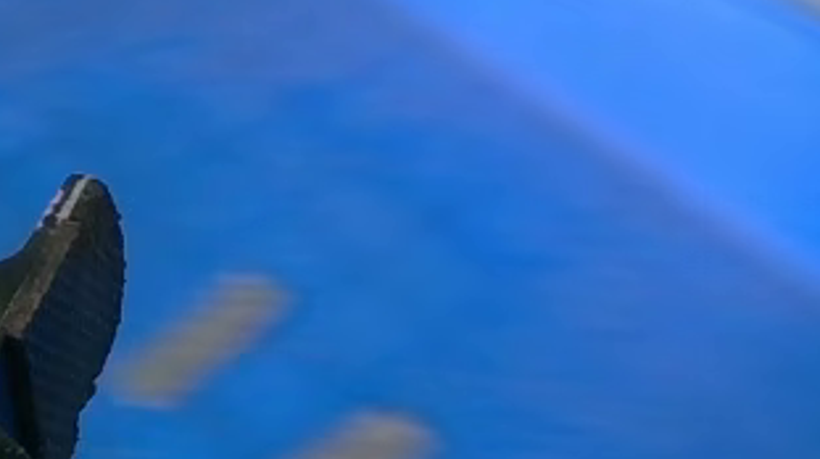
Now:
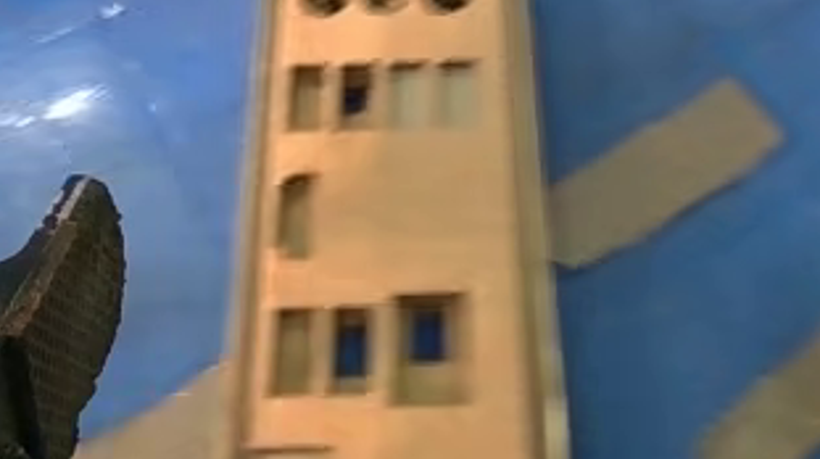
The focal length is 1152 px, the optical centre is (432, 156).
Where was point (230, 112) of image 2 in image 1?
out of view
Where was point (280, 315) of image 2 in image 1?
out of view
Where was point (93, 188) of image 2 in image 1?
on the gripper
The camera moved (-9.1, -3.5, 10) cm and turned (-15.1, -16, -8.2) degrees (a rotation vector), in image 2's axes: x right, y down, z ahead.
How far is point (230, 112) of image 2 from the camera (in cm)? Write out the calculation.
Match in image 1: out of view, so can't triangulate
Depth by eye: about 19.7 cm
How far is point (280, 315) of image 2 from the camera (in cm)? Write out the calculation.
Match in image 1: out of view, so can't triangulate
Depth by eye: about 16.4 cm
